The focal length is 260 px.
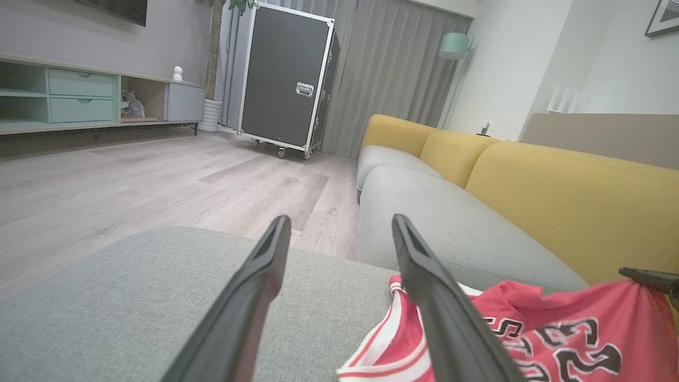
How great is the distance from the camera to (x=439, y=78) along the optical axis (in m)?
3.24

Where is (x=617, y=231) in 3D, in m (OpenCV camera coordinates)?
(0.747, 0.076, 0.661)

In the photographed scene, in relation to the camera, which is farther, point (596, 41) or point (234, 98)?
point (234, 98)

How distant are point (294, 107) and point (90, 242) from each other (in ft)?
6.32

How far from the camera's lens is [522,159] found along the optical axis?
116.1 cm

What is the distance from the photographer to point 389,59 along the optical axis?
10.507ft

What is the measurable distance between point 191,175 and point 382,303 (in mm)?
1600

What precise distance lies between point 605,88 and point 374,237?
1742mm

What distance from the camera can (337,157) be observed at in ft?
10.80

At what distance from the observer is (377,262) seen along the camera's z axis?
664 mm

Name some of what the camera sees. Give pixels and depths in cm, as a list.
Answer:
- black wheeled case (286, 79): 233.4 cm
- garment (556, 339): 26.7 cm
- low cabinet (79, 98): 138.9 cm
- yellow backrest (572, 202): 82.7 cm
- wood floor (133, 181): 131.6 cm

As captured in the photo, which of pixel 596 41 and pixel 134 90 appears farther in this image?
pixel 134 90

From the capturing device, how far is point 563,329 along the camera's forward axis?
0.905 ft

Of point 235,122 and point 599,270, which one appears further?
point 235,122

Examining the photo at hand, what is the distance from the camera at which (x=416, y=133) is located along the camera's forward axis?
2.64 meters

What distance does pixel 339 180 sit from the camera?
2.33m

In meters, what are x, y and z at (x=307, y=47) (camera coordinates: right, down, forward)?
(-0.280, -1.362, 2.244)

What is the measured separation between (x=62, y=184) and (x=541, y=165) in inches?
80.93
